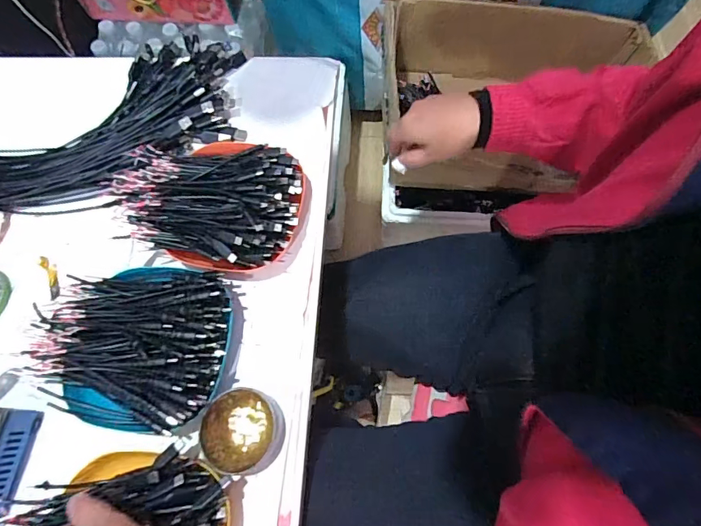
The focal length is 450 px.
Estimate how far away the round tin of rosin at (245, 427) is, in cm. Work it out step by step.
Opposite edges: (240, 388), (240, 476)
Real span ≈ 7.6 cm
Span in pixels = 476 − 388 = 88 px
Distance from the camera = focal length × real span / span in pixels = 450 × 7.6 / 88 = 38.9 cm
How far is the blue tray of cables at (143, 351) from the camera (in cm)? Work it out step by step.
Opposite edges: (28, 351), (228, 351)
Real span ≈ 17.9 cm
Span in pixels = 228 − 28 = 200 px
Distance from the camera = focal length × real span / span in pixels = 450 × 17.9 / 200 = 40.3 cm
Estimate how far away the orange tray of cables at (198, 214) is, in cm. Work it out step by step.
Opposite edges: (113, 195), (305, 195)
Real span ≈ 19.4 cm
Span in pixels = 305 − 113 = 192 px
Distance from the camera = focal length × real span / span in pixels = 450 × 19.4 / 192 = 45.5 cm
